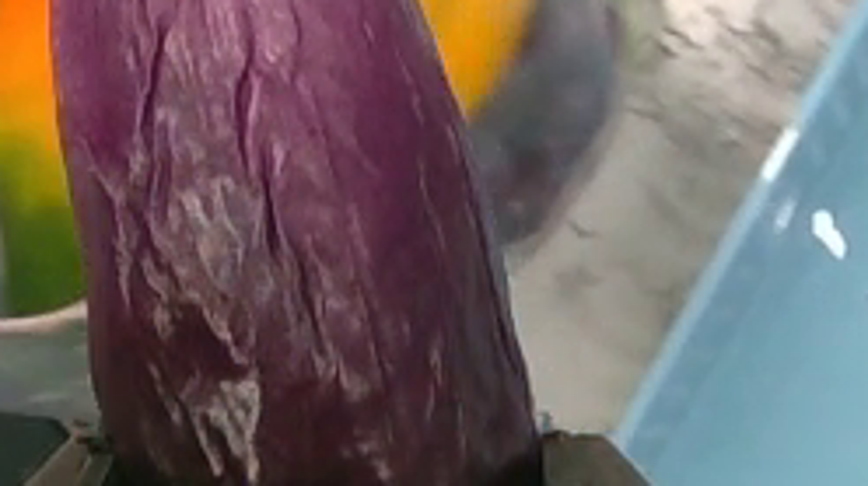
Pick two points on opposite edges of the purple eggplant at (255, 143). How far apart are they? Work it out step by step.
True span ~ 3.8 cm
Edges: (66, 175), (457, 110)
Apparent span = sqrt((457 - 66)**2 + (175 - 110)**2) = 396 px
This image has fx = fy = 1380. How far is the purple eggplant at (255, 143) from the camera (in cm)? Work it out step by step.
Distance from the camera = focal length * true span / apparent span = 1380 * 3.8 / 396 = 13.2 cm
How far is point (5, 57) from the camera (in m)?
0.284
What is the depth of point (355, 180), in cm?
12.5
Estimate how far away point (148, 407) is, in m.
0.126
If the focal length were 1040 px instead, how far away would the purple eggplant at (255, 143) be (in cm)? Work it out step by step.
Distance from the camera = focal length * true span / apparent span = 1040 * 3.8 / 396 = 10.0 cm
